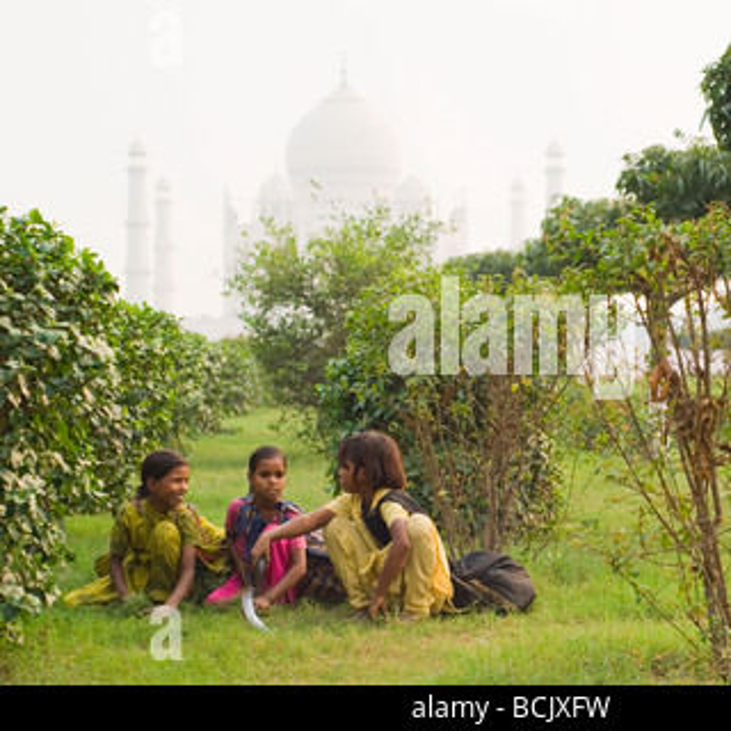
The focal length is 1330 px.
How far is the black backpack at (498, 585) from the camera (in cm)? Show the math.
Edges: (452, 583), (534, 583)
Physical size ≈ 35.7 cm
Size in the image = 534 − 452 = 82 px
Depth = focal length × physical size / size in the image = 1330 × 35.7 / 82 = 579.0 cm
